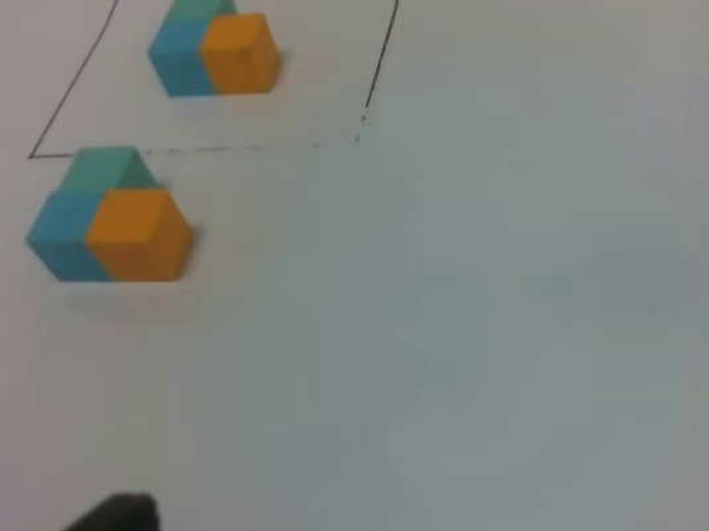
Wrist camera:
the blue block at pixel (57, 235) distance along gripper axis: 0.367 metres
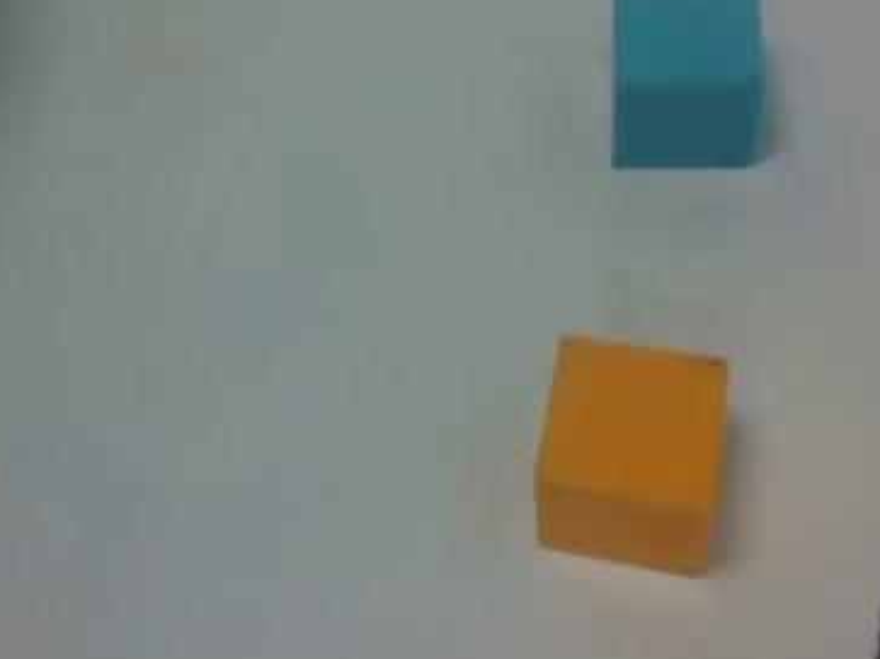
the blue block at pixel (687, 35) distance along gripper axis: 0.307 metres
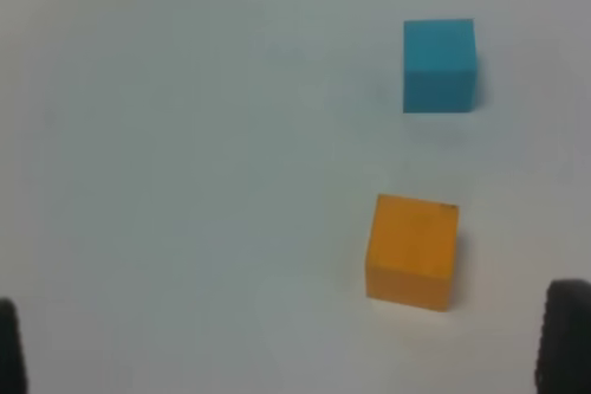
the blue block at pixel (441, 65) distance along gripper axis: 0.296 metres
